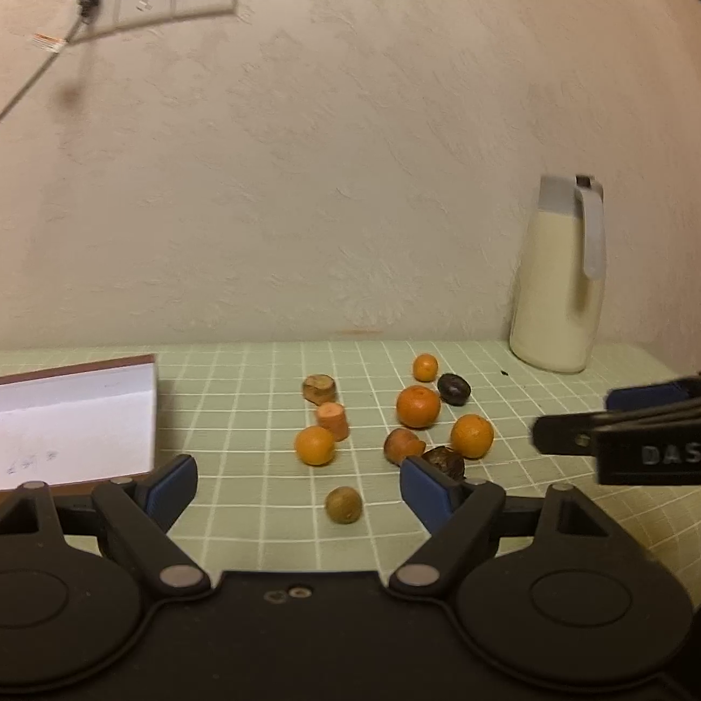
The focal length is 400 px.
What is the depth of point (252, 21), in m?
0.406
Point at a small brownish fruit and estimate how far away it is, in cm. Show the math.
Position in the image: (343, 504)
Opposite edges: (323, 505), (363, 505)
Size in pixels = 363 - 323 = 40 px
Physical size ~ 2.9 cm
Depth = focal length * physical size / size in pixels = 400 * 2.9 / 40 = 29.0 cm
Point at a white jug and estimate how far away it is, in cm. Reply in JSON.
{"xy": [560, 281], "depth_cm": 44.4}
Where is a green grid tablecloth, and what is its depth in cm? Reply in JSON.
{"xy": [257, 410], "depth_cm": 42.0}
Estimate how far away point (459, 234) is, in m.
0.549
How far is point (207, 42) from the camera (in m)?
0.416
